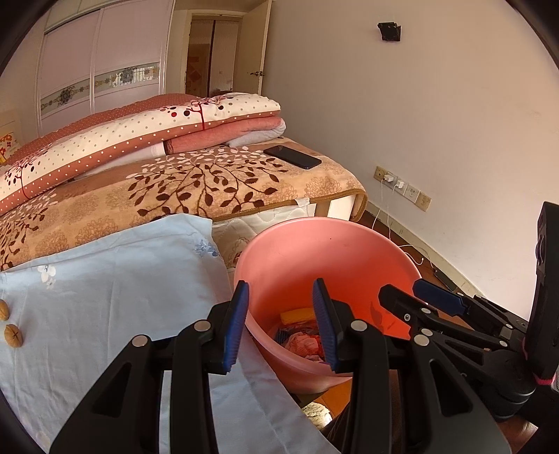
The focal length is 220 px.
[INFO] foreground pick, pixel <145, 309> vs pixel <207, 256>: Pixel <145, 309>
[INFO] Euclidean distance the pale blue sheet seen at <115, 279> to the leafy bed blanket seen at <195, 188>: 23.6 centimetres
[INFO] Euclidean distance pixel <290, 328> to pixel <279, 108>: 58.8 centimetres
[INFO] the leafy bed blanket seen at <195, 188>/the pale blue sheet seen at <115, 279> farther from lens: The leafy bed blanket
[INFO] greater camera distance (pixel <110, 265>, pixel <213, 347>): Pixel <110, 265>
[INFO] pixel <290, 328> distance from lens: 35.0 centimetres
[INFO] camera range to pixel <259, 155>: 54.9 centimetres
